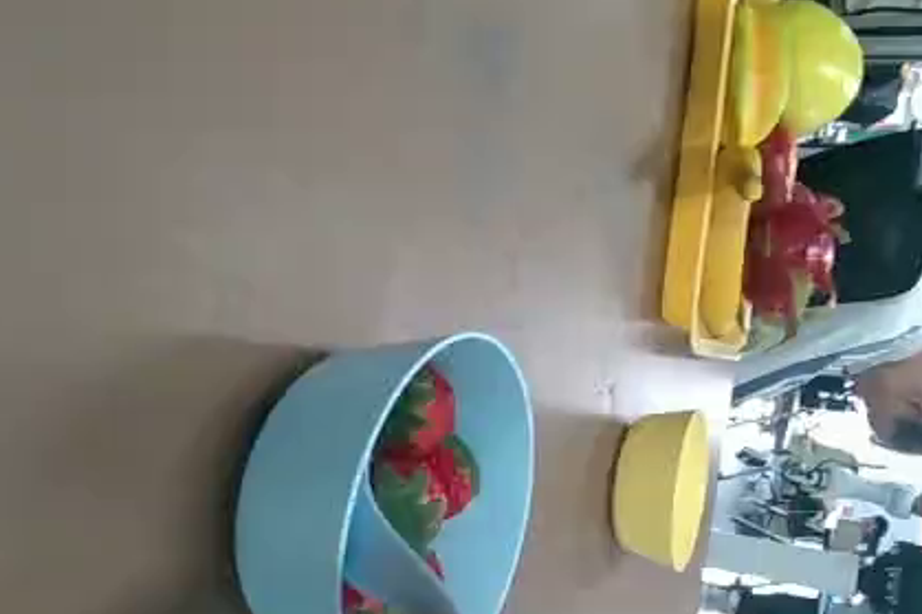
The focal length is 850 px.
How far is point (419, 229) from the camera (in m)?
0.31
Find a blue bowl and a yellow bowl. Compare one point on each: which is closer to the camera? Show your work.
Blue bowl: at (306, 489), depth ~ 21.9 cm
Yellow bowl: at (663, 463), depth ~ 57.0 cm
Compare the depths: 21.9 < 57.0
Closer: blue bowl
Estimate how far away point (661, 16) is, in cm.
55.3
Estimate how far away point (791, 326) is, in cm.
74.7
